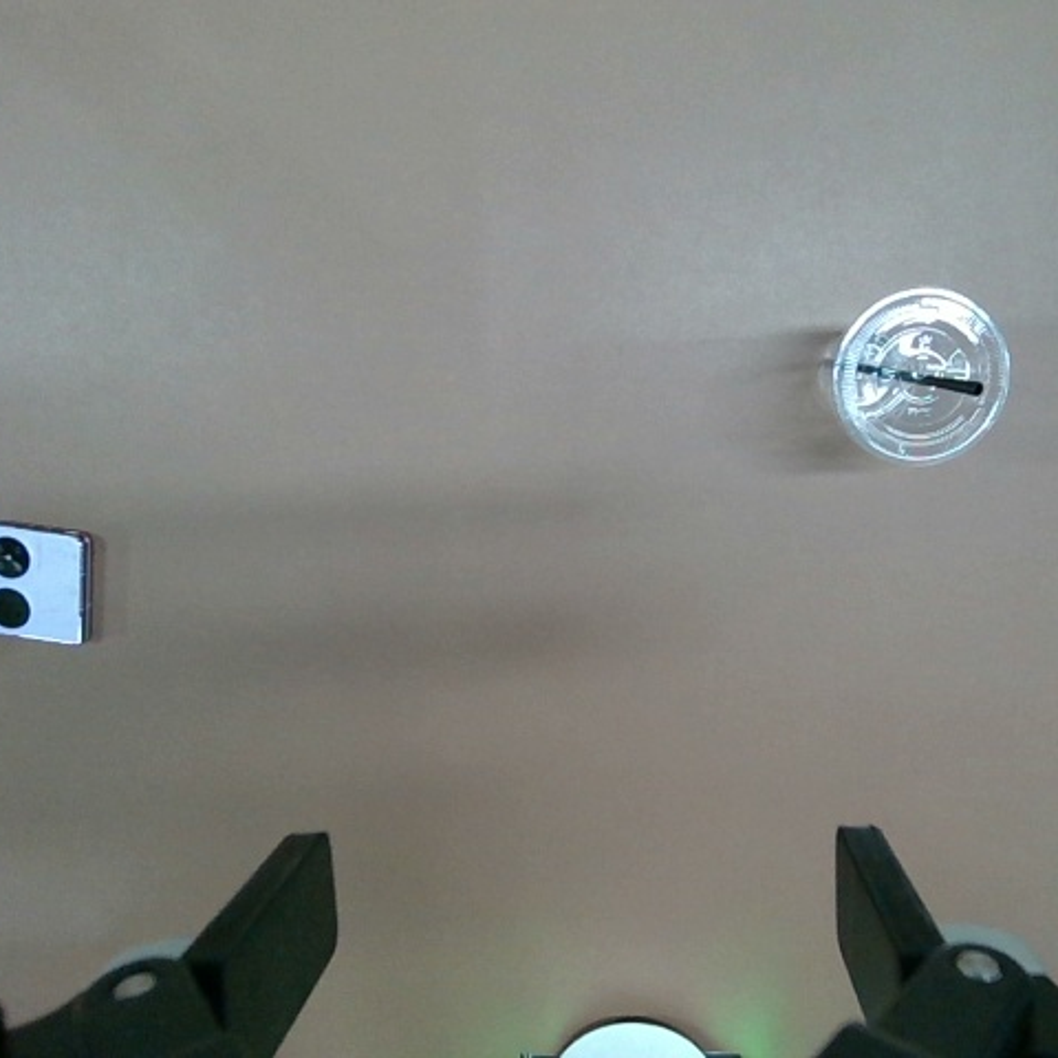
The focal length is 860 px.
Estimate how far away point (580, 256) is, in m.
0.602
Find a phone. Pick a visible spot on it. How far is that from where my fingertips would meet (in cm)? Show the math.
Where the fingertips would meet: pixel (586, 843), depth ~ 16.4 cm
Phone: pixel (36, 583), depth ~ 63.8 cm
Forward = object depth - fingertip depth = 63.8 - 16.4 = 47.4 cm
Right of the fingertips ~ -44.7 cm
Down from the fingertips ~ -2.2 cm
Distance = sqrt(forward**2 + right**2 + down**2) = sqrt(47.4**2 + (-44.7)**2 + (-2.2)**2) = 65.2 cm
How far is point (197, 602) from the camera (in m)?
0.660
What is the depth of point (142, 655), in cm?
67.1
